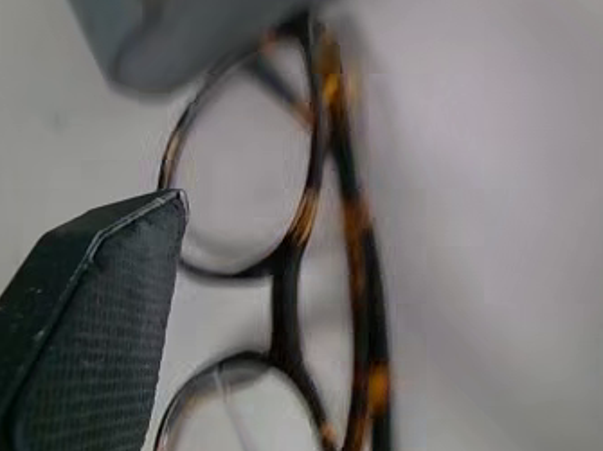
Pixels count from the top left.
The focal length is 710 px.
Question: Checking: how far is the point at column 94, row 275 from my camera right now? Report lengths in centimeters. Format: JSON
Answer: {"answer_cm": 7.4}

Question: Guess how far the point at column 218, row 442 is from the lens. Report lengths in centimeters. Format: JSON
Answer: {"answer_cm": 15.4}

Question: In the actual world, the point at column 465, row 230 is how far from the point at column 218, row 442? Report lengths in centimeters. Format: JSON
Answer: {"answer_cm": 6.8}

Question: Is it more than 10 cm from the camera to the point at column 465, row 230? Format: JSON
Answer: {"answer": true}

